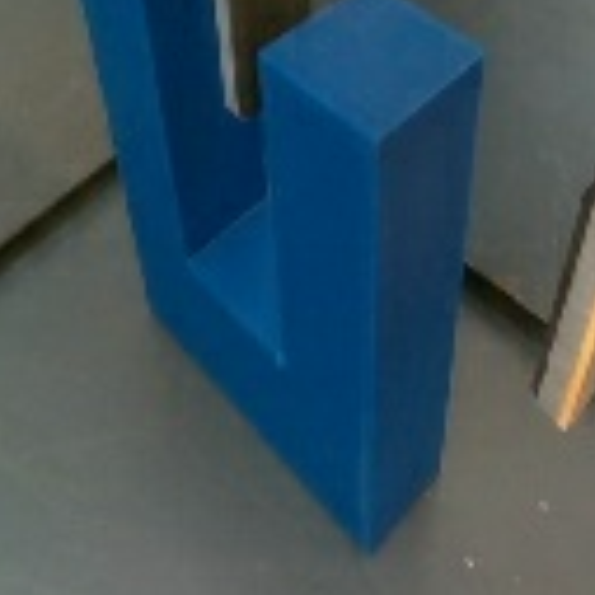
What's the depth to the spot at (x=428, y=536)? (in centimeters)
~19.3 centimeters.
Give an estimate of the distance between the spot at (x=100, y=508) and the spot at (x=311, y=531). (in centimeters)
~5.9 centimeters.
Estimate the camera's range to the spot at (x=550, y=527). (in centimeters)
~19.2 centimeters.
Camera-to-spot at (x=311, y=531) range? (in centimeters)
~19.6 centimeters.
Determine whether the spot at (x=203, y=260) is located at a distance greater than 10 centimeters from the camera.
Yes.
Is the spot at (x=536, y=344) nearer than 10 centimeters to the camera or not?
No.
